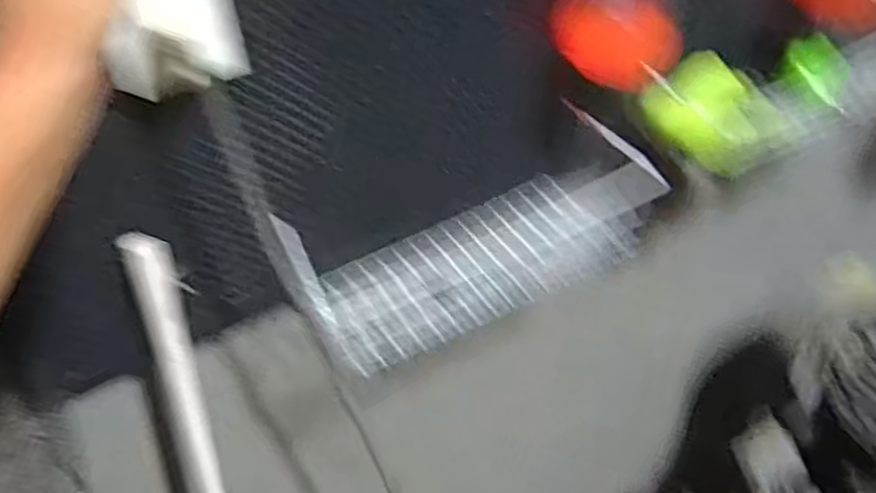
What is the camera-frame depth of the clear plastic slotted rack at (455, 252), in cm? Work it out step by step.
Edges: (296, 305), (640, 151)
Real size across the view: about 41.5 cm
Size in pixels = sqrt((640 - 296)^2 + (305 - 151)^2) = 377 px
Focal length: about 740 px
Depth = focal length * real size / size in pixels = 740 * 41.5 / 377 = 81.5 cm
